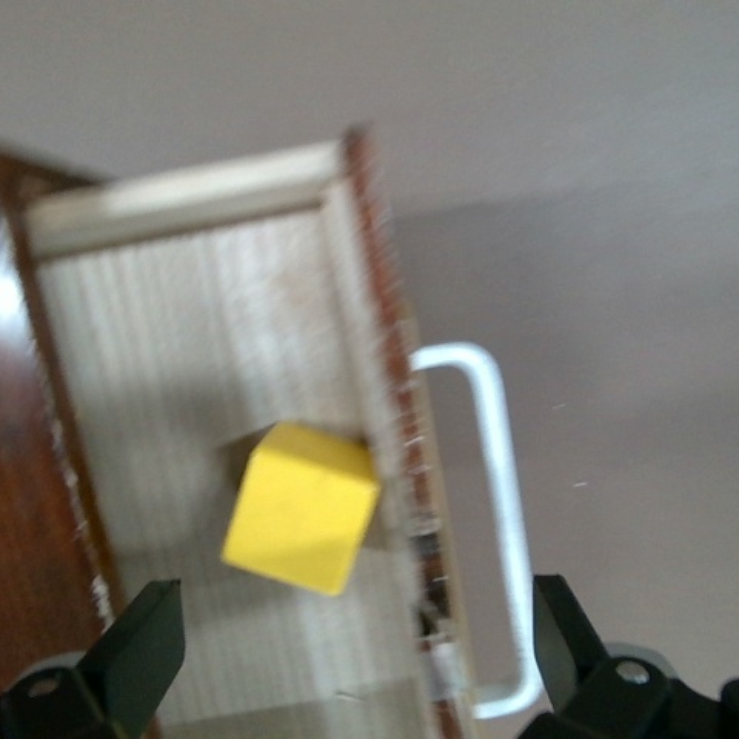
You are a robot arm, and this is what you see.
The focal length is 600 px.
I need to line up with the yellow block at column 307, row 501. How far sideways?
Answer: left: 2.3 cm
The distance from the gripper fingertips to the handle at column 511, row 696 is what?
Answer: 14.4 cm
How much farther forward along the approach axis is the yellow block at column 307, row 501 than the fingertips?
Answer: 6.5 cm
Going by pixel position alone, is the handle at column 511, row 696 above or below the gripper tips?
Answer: below
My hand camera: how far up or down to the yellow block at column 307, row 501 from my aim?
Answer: up: 0.3 cm
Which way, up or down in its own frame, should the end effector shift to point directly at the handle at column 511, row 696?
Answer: down
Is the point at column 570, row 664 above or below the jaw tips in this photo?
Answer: below
